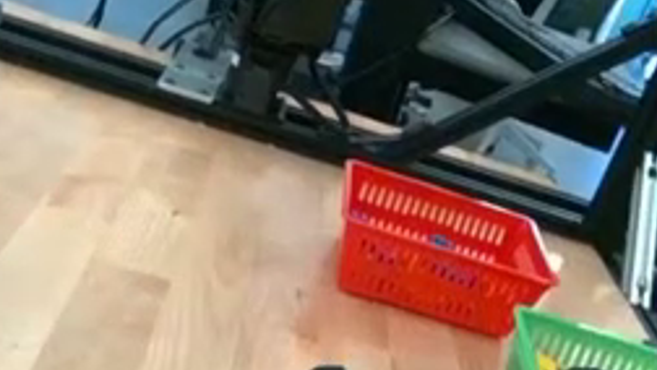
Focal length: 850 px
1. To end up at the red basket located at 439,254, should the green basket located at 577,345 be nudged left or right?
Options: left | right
left
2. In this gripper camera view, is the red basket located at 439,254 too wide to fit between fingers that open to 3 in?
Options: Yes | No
Yes
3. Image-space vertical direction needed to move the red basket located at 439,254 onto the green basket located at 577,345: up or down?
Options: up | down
down
